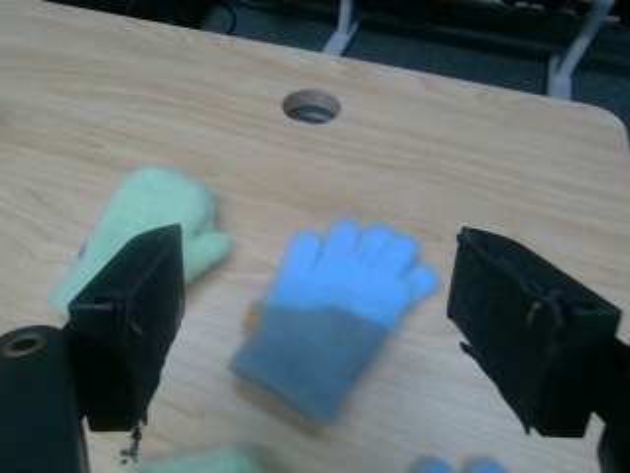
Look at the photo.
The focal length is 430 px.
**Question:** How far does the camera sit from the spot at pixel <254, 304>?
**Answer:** 0.249 m

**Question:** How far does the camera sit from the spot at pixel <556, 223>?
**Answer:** 0.305 m

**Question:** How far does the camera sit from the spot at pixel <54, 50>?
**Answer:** 0.399 m

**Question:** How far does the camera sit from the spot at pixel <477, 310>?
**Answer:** 0.090 m

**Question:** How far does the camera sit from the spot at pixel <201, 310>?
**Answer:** 0.244 m

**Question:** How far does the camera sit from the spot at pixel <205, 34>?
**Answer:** 0.432 m

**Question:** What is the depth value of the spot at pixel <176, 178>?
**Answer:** 0.271 m

